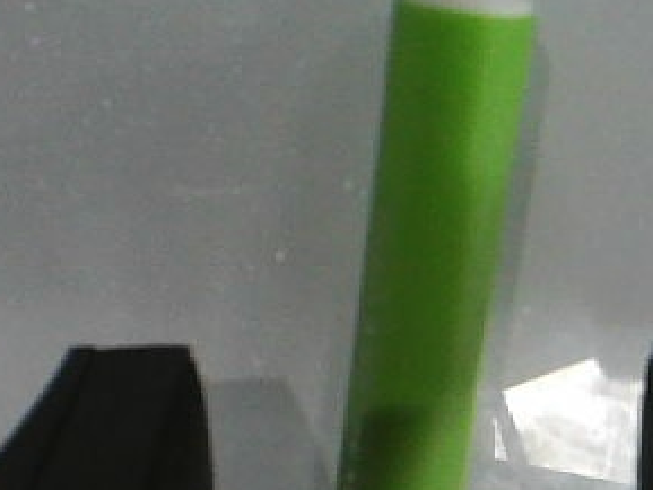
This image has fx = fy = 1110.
Could you estimate how far pixel (x=514, y=256) is from the camera?
=> The depth is 13.7 cm.
Pixel (x=138, y=427) — depth?
=> Pixel (x=138, y=427) sits about 9.8 cm away.
Find the distance between pixel (x=464, y=46) and the camera.
=> About 11.4 cm from the camera.
What's the camera's distance to pixel (x=143, y=168)?
=> 13.8 cm from the camera.
Pixel (x=599, y=375) is how far from the camera?
=> Pixel (x=599, y=375) sits about 14.0 cm away.
Tell me the distance from the viewpoint to pixel (x=10, y=175).
=> Somewhere near 14.0 cm.
If I drew a straight line from pixel (x=143, y=168) to pixel (x=10, y=175), how long would it be?
=> 1.6 cm
Camera distance of pixel (x=552, y=172)?
=> That's 13.3 cm.
